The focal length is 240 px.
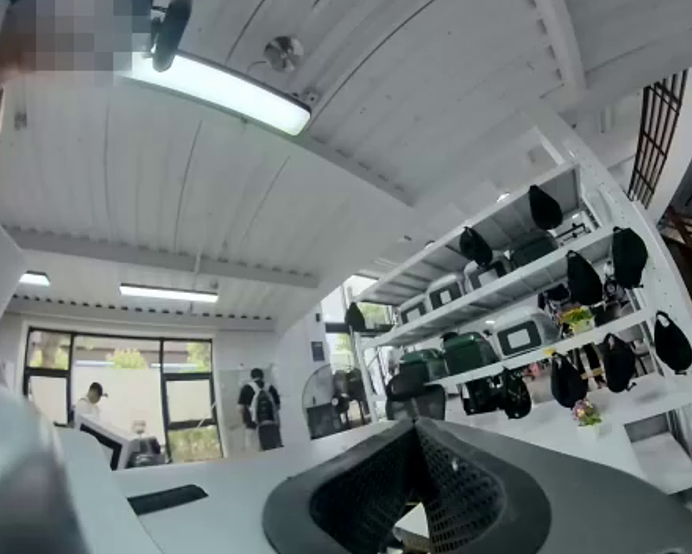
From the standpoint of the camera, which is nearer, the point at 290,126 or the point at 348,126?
the point at 290,126

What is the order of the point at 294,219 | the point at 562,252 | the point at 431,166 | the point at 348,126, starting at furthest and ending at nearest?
the point at 294,219 → the point at 431,166 → the point at 348,126 → the point at 562,252

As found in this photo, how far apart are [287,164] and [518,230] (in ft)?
6.268

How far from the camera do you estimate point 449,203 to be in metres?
2.179

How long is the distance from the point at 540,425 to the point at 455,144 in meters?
2.283

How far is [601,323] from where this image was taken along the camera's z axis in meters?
0.829

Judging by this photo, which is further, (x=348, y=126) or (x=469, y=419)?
(x=348, y=126)

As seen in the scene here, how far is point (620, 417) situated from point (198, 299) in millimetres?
4053

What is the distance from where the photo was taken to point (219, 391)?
3.882m

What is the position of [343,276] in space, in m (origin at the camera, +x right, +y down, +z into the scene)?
(-0.036, -0.012, 3.411)

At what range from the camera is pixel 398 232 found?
2.640 metres

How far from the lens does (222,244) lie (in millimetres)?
2847

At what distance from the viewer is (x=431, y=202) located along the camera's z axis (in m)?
2.220

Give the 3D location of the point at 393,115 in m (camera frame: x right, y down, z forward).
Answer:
(0.308, -1.268, 1.686)

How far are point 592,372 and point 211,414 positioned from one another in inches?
229.67

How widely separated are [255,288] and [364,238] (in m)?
2.012

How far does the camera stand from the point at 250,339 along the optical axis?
464.5 centimetres

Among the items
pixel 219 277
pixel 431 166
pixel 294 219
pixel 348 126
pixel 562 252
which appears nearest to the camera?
pixel 562 252

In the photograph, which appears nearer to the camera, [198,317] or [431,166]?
[431,166]

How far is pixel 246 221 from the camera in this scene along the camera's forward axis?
2570 millimetres

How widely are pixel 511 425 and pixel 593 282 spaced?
91.5 centimetres

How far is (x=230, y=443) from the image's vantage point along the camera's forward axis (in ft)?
11.293

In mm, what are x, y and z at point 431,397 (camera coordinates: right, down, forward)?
(454, 674, 1158)
